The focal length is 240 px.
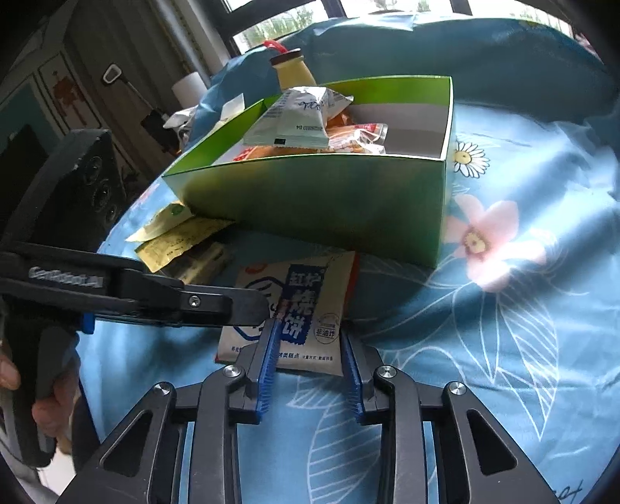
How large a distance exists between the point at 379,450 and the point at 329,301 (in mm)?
81

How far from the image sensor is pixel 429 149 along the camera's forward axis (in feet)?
0.663

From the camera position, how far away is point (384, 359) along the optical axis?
0.105 meters

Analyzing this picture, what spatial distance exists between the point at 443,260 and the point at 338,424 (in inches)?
4.27

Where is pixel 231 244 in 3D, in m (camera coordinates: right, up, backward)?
(-0.068, 0.019, -0.207)

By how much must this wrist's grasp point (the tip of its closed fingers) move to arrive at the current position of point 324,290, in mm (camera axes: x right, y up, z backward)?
(8, 23, -2)

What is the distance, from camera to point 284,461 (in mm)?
88

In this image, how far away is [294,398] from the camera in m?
0.108

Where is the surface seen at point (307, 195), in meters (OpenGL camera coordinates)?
(-0.001, 0.040, -0.135)

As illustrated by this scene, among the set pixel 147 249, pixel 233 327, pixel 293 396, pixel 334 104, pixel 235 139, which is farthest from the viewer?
pixel 235 139

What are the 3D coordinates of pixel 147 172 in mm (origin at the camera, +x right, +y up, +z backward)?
(-1644, 956, -1918)

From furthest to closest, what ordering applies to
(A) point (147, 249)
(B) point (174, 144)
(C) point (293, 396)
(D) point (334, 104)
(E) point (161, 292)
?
(B) point (174, 144) > (A) point (147, 249) > (D) point (334, 104) > (C) point (293, 396) > (E) point (161, 292)

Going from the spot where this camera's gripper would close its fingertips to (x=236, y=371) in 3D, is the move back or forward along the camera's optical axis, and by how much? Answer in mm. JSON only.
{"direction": "back", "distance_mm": 51}

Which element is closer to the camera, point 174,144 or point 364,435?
point 364,435

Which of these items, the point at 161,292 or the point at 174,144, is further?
the point at 174,144

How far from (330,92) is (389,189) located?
13.6cm

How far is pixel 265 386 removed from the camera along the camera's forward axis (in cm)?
7.9

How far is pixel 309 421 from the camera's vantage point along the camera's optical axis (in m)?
0.099

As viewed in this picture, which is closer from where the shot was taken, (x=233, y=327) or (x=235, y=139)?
(x=233, y=327)

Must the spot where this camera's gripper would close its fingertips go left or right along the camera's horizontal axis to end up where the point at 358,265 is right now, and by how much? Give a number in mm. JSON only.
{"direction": "right", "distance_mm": 30}

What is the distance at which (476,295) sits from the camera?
0.099 metres

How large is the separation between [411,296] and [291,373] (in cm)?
7.7

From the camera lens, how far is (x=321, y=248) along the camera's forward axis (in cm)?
16.8

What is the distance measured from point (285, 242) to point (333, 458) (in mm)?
151

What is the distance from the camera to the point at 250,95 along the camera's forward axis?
528 millimetres

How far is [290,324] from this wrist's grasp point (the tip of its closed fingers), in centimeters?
1.2

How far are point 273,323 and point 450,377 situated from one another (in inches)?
3.59
